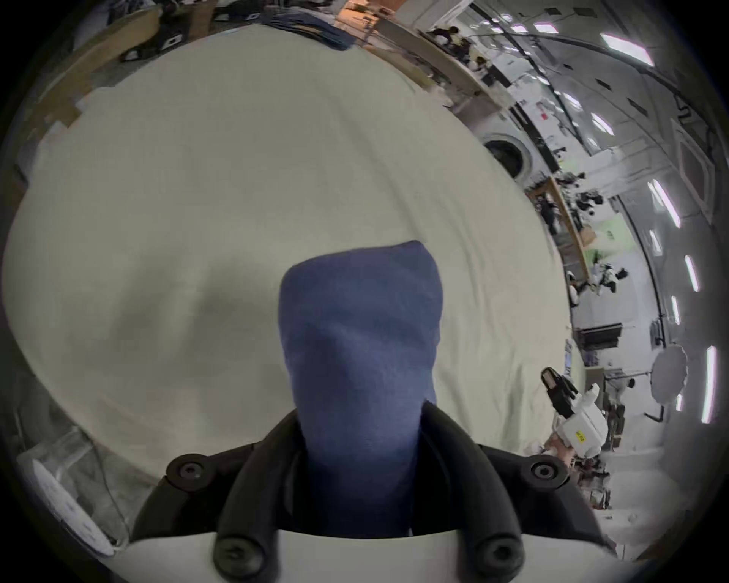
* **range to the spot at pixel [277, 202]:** 19.7 centimeters
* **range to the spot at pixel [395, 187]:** 29.0 centimeters
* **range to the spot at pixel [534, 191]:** 118.4 centimeters
